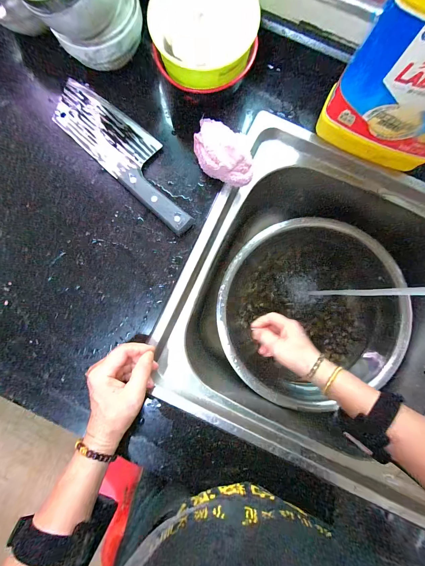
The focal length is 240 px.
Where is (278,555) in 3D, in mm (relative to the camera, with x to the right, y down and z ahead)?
(60, 249, 219)

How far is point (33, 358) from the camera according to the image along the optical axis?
0.337 meters

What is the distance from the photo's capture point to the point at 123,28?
29.3cm

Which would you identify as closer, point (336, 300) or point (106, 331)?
point (106, 331)

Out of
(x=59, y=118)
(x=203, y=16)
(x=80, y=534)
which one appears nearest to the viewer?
(x=80, y=534)

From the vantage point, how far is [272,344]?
0.363 meters

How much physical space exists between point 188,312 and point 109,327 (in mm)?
113

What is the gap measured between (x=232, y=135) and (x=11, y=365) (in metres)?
0.438

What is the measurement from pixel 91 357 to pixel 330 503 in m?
0.359

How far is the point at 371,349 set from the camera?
0.460 m

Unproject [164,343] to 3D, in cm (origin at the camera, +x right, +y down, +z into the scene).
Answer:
(-6.9, 8.7, 34.3)

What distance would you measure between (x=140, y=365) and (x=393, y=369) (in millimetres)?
420

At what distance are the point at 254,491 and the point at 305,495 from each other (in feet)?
0.254

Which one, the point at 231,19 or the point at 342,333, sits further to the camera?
the point at 342,333

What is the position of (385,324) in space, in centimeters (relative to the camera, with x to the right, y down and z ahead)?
(32.1, 7.7, 44.3)

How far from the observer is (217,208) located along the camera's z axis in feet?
1.121

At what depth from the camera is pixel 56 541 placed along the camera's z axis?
221 mm

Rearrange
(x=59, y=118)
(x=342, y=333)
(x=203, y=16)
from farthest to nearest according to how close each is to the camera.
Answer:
(x=342, y=333) → (x=59, y=118) → (x=203, y=16)

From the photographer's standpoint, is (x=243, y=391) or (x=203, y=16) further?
(x=243, y=391)

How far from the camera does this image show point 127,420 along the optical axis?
0.270 metres

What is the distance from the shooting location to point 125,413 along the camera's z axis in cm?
26.6

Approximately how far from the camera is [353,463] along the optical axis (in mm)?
322

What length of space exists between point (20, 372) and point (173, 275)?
251 millimetres
